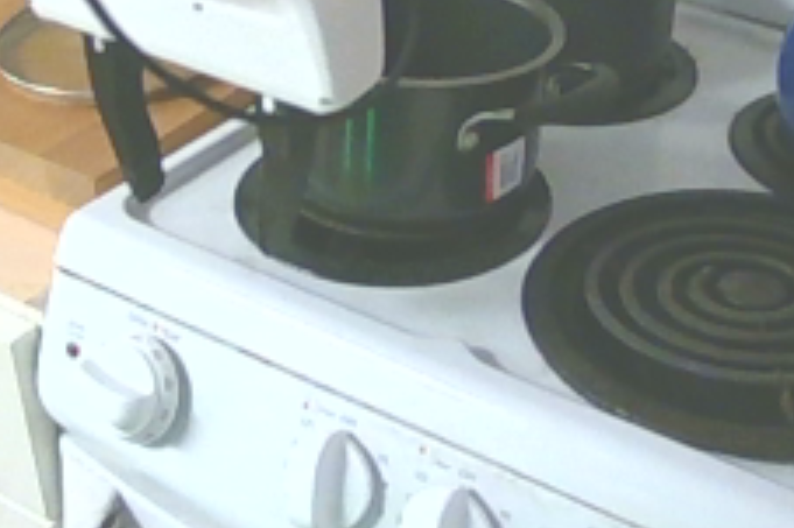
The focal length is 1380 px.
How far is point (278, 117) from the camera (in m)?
0.631
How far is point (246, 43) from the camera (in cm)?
61.2
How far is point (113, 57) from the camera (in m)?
0.681
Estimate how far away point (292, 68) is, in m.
0.602
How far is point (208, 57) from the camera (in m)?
0.630
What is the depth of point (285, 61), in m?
0.603
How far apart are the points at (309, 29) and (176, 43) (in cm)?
8.9
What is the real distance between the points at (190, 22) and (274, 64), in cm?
5.0
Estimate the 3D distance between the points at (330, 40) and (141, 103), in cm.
16.0
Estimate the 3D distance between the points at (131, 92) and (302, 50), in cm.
13.7
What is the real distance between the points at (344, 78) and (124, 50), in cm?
14.3
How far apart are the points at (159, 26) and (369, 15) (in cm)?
10.8
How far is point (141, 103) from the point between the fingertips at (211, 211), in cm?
6.5
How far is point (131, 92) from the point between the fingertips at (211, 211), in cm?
7.3
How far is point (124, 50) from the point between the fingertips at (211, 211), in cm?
9.3
